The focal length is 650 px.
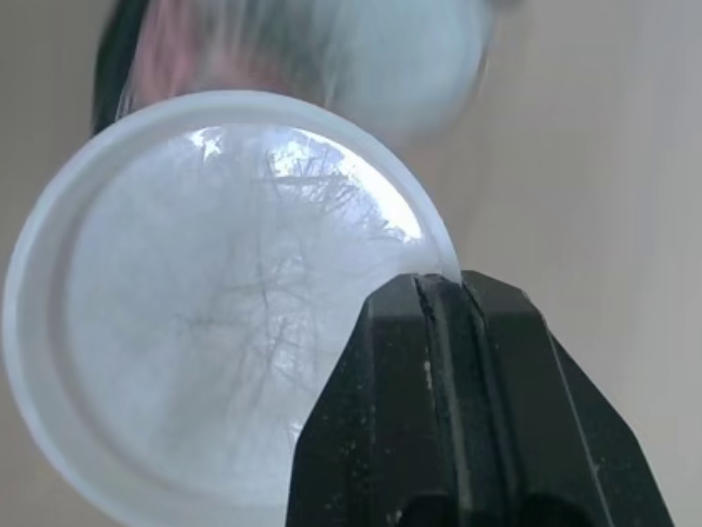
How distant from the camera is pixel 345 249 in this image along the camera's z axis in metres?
0.111

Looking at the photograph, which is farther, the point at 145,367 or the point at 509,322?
the point at 145,367

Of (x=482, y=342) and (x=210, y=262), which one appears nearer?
(x=482, y=342)

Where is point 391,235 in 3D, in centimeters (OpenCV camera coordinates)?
(0.7, -0.5, 11.0)

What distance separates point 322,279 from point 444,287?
0.031m

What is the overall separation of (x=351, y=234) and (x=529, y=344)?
47mm

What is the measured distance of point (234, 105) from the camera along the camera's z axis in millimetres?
105

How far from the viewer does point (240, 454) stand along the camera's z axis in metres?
0.114

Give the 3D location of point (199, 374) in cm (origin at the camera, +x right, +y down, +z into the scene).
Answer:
(-2.6, 1.9, 11.3)

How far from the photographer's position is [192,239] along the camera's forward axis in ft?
0.361

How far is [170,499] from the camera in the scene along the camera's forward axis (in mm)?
110

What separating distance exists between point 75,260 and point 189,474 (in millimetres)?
40

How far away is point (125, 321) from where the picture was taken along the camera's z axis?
0.110 m

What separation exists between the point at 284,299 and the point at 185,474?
0.110 feet

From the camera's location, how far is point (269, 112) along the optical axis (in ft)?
0.350

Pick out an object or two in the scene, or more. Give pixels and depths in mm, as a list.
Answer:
- lid (207,312): 113 mm

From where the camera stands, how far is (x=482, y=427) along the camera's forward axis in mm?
63
